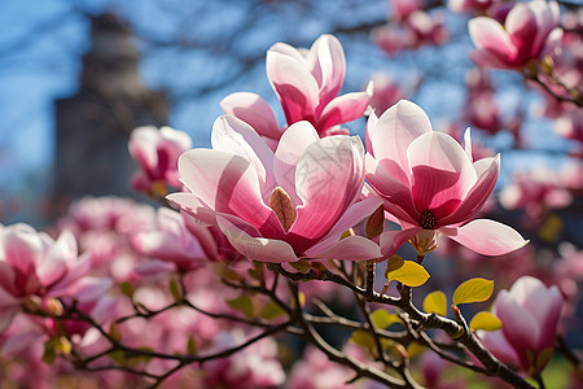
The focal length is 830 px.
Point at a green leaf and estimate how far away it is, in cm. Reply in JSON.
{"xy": [406, 271], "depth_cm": 63.5}
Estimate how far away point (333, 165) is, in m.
0.575
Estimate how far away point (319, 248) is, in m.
0.602
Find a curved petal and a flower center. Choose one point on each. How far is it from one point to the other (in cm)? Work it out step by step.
Curved petal: pixel (327, 183), depth ≈ 58.1 cm
Flower center: pixel (283, 208), depth ≈ 59.7 cm
Gap across the image ≈ 3.5 cm
Depth gap = 59.7 − 58.1 = 1.6 cm
Total distance = √(gap across the image² + depth gap²) = √(3.5² + 1.6²) = 3.8 cm
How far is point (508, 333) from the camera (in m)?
0.832
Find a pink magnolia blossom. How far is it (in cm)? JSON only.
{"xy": [280, 193], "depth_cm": 59.5}
